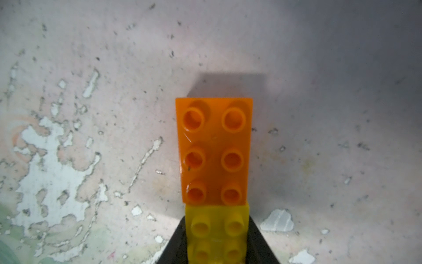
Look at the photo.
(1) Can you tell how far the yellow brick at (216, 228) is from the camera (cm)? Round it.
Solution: About 7 centimeters
